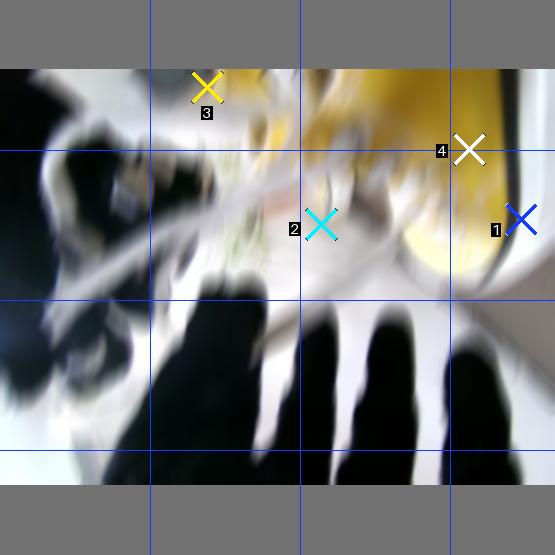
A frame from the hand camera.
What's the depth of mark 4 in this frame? around 0.090m
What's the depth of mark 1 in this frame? around 0.103m
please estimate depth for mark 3 around 0.676m
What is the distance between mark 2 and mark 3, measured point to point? around 0.418m
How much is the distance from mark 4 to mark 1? around 0.035m
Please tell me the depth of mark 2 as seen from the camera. around 0.489m
